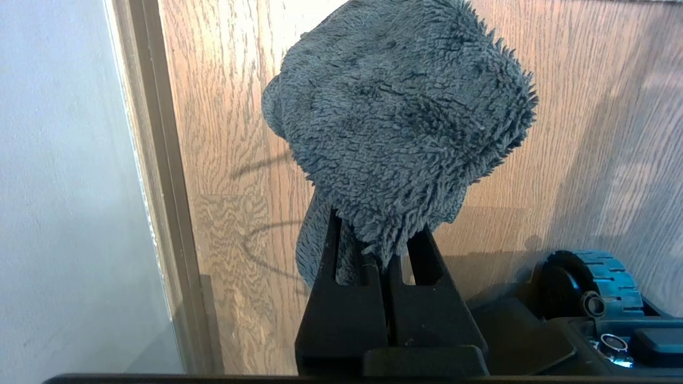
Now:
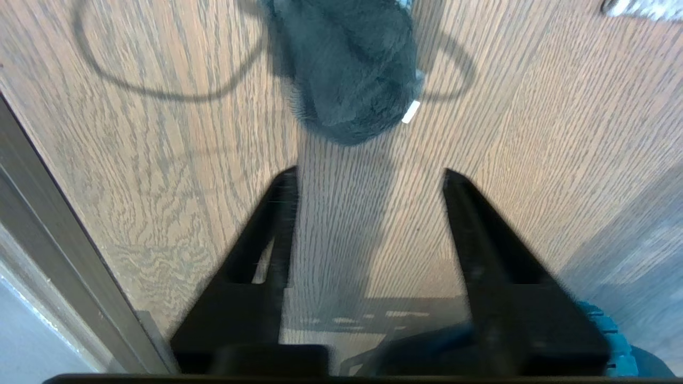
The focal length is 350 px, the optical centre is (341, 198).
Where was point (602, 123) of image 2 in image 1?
[529, 68]
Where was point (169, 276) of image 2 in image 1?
[233, 230]
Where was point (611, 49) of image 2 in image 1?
[513, 16]
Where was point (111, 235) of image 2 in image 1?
[200, 184]
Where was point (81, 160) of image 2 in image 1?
[197, 115]
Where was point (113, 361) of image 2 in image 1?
[182, 304]
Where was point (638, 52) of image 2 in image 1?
[530, 16]
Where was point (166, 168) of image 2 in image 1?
[247, 120]
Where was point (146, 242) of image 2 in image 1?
[223, 191]
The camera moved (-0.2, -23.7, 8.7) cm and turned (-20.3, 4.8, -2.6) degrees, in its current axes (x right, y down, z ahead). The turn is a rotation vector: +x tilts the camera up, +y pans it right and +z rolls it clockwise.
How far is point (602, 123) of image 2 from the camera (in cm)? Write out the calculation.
In image 1: (529, 68)
Lens distortion: small
Corrected for the turn = (529, 68) rotated by (20.3, -4.8, 2.6) degrees = (539, -81)
Parallax in y = -81 - 123 = -204 px
Pixels from centre = -81 - 198 = -279 px
Depth = (focal length * move down - pixels from centre * move ahead) / parallax = (350 * (-23.7) - (-279) * 8.7) / (-204) = (-8295 - (-2427.3)) / (-204) = -5867.7 / (-204) = 28.8 cm
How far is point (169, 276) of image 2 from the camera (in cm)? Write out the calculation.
In image 1: (233, 230)
Lens distortion: small
Corrected for the turn = (233, 230) rotated by (20.3, -4.8, 2.6) degrees = (197, 97)
Parallax in y = 97 - 276 = -179 px
Pixels from centre = 97 - 198 = -101 px
Depth = (focal length * move down - pixels from centre * move ahead) / parallax = (350 * (-23.7) - (-101) * 8.7) / (-179) = (-8295 - (-878.7)) / (-179) = -7416.3 / (-179) = 41.4 cm
